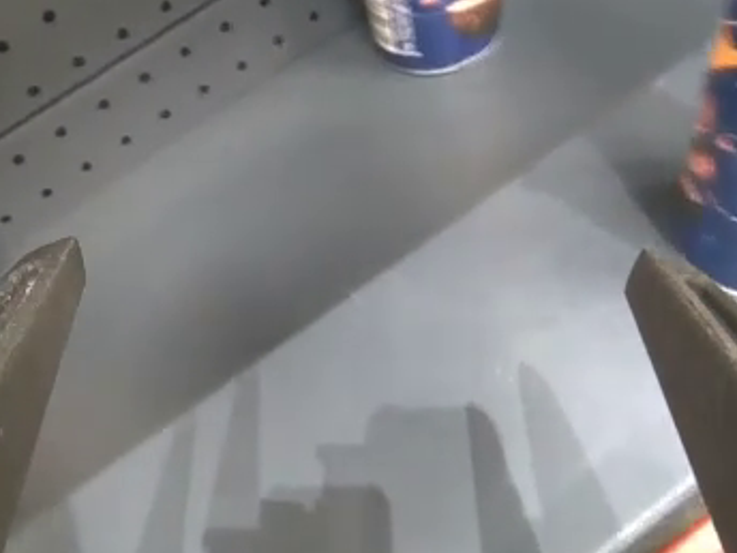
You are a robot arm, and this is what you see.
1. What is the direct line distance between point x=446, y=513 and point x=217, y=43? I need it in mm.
I'd say 258 millimeters.
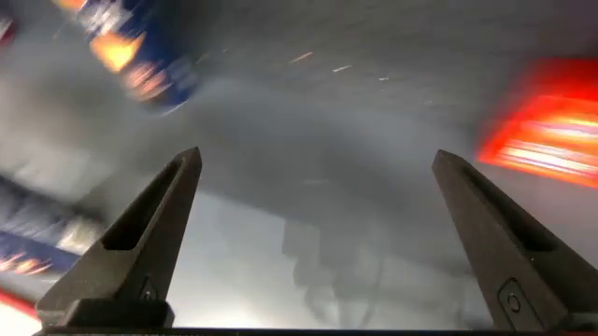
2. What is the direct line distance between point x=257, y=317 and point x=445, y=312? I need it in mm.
I'd say 165 millimeters.
